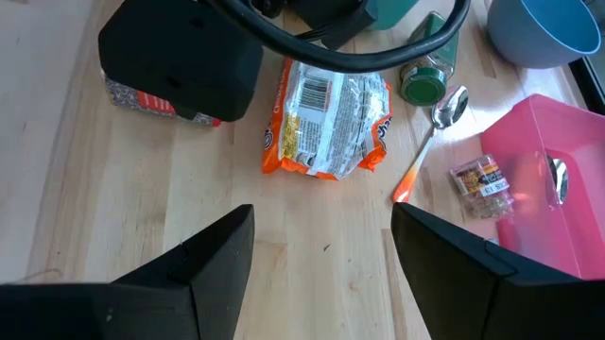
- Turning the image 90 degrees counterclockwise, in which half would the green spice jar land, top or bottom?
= top
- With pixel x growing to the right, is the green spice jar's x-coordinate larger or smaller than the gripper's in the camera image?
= larger
